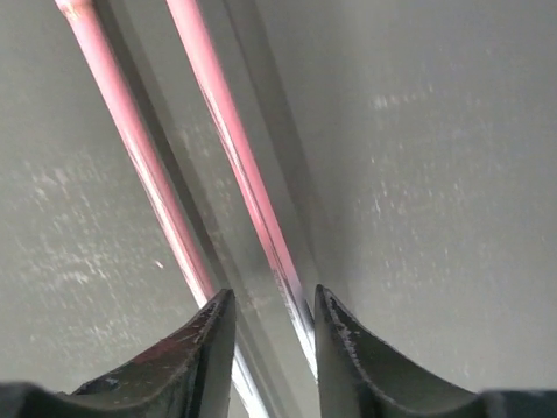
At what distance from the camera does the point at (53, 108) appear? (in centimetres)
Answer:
14.6cm.
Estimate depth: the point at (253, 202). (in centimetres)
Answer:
14.3cm.
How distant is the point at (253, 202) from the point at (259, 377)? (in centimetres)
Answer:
7.7cm.
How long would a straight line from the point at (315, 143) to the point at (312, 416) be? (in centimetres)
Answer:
11.3cm.
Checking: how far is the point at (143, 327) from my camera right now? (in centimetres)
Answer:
17.3cm.
